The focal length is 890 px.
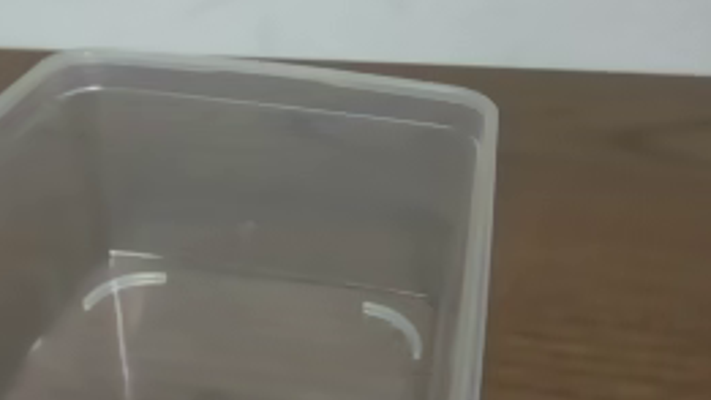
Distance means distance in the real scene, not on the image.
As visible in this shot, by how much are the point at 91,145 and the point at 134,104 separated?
0.099 feet

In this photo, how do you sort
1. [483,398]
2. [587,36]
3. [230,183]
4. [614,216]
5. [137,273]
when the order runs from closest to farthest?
[483,398] < [230,183] < [137,273] < [614,216] < [587,36]

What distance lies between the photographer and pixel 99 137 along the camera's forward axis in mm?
372

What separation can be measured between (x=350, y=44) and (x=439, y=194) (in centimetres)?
26.9

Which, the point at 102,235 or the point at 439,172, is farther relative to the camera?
the point at 102,235

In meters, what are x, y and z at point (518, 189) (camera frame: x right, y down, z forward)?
(0.089, -0.006, 0.482)

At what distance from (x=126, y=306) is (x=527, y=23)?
13.47 inches

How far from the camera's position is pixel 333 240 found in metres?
0.394

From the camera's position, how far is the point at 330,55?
613 mm

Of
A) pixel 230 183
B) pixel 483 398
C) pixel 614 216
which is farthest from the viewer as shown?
pixel 614 216

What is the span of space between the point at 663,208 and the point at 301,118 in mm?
222

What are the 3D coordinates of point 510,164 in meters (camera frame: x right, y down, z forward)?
(0.088, -0.020, 0.502)

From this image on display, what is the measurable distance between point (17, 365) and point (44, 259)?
0.044 m

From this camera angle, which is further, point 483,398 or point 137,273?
point 137,273

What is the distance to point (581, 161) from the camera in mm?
508

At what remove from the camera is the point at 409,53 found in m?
0.609

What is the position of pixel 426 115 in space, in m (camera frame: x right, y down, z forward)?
(0.027, -0.033, 0.343)

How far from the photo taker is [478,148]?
332 millimetres

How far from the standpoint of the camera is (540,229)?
448 millimetres

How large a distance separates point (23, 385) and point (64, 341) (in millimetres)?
27

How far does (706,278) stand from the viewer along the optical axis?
417 millimetres

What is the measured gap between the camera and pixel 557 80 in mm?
604

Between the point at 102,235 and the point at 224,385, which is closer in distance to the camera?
the point at 224,385
